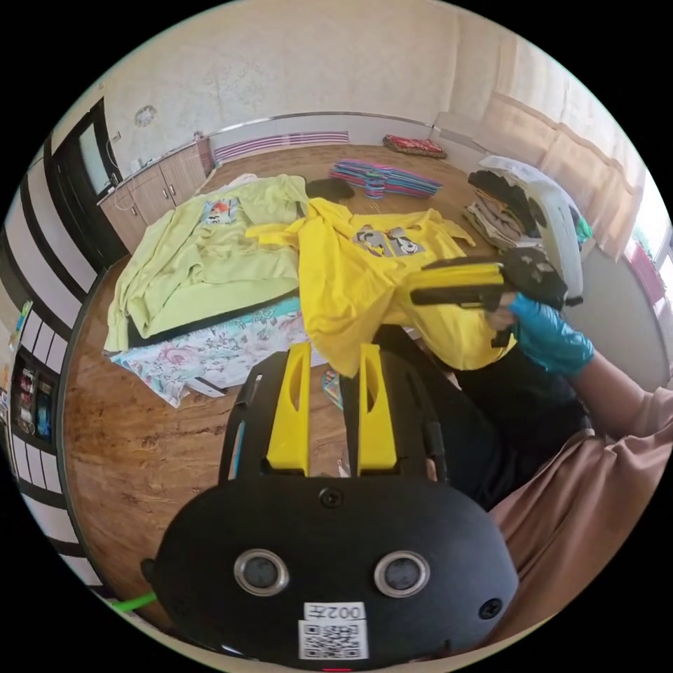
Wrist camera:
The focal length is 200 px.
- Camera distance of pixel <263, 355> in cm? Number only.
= 56
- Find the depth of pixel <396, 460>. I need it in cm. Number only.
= 6
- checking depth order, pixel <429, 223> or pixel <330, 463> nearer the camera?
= pixel <429, 223>
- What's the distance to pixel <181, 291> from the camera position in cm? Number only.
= 35
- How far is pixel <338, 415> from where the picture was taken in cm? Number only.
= 85
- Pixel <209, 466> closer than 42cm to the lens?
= No
